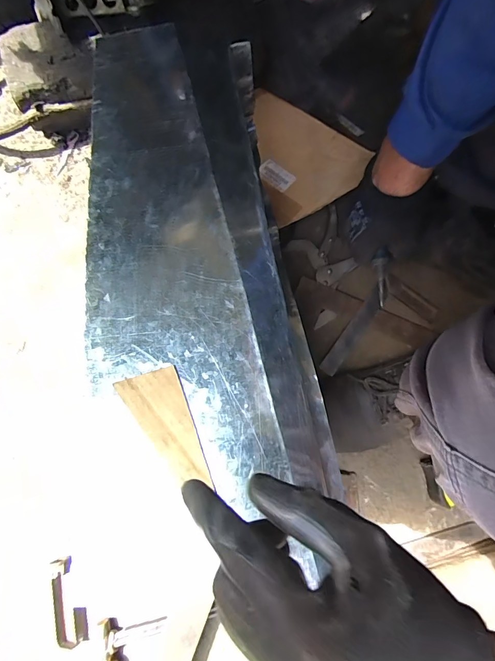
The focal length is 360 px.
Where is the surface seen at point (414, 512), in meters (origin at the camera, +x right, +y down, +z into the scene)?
(0.260, 0.282, 0.572)

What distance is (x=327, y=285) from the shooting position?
605 mm

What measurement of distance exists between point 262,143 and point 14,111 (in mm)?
456

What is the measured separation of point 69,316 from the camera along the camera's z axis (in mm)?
576

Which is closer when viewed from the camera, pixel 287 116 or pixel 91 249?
pixel 91 249

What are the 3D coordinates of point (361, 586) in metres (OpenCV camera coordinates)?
(0.053, 0.119, 0.171)

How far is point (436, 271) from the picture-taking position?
0.62 meters

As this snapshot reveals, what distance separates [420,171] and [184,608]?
24.64 inches

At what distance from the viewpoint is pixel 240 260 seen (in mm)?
351

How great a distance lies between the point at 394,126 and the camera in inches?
14.17

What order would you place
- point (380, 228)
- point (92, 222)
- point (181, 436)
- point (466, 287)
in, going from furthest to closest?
point (466, 287), point (380, 228), point (92, 222), point (181, 436)

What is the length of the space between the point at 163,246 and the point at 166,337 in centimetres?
9.1

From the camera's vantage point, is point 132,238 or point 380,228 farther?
point 380,228

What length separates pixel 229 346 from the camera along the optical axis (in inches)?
13.28

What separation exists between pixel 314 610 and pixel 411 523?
0.49m

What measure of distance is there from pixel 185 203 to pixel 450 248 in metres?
0.42

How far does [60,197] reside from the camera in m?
0.62

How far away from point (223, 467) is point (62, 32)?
0.67 metres

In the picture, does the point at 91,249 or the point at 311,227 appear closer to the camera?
the point at 91,249

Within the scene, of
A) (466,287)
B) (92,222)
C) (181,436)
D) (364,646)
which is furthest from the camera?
(466,287)

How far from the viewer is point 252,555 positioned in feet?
0.56

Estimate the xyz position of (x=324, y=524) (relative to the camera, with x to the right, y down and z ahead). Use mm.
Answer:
(40, 100, 189)

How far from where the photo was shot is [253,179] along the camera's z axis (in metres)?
0.37
